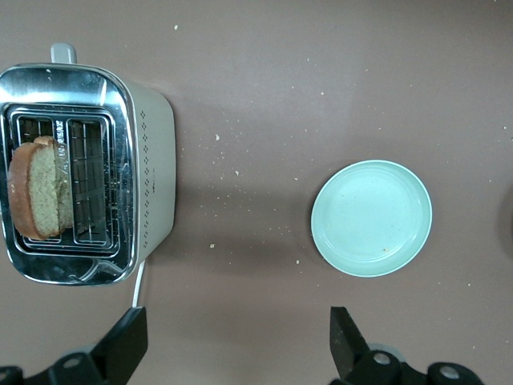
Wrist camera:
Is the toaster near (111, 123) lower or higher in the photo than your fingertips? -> In the photo, the toaster near (111, 123) appears higher than the fingertips.
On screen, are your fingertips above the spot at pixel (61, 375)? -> Yes.
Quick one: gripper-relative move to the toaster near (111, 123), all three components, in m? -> To get to the toaster: 0.146 m left, 0.123 m up and 0.172 m forward.
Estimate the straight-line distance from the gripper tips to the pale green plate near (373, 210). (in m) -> Something like 0.412 m.
